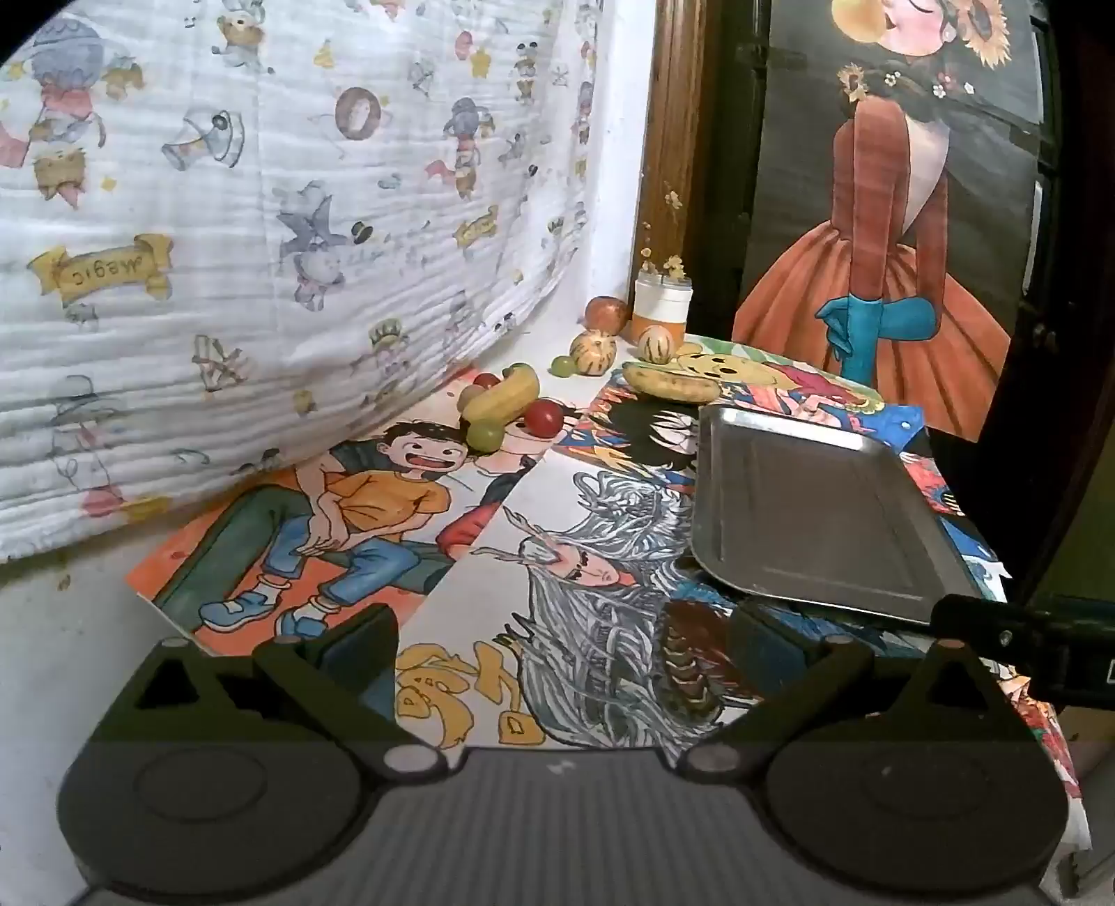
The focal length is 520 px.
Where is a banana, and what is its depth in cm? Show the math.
Position in the image: (656, 382)
Edge pixels: (623, 374), (719, 395)
Span in the image = sqrt((719 - 623)^2 + (395 - 374)^2) = 98 px
Real span: about 10.3 cm
Distance from the camera = focal length * real span / span in the image = 520 * 10.3 / 98 = 54.7 cm
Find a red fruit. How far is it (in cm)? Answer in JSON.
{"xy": [543, 417], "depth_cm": 40.8}
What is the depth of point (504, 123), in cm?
36.6
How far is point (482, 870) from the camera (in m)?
0.040
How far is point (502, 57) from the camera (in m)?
0.322
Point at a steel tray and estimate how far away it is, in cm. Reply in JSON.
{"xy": [803, 511], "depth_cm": 34.8}
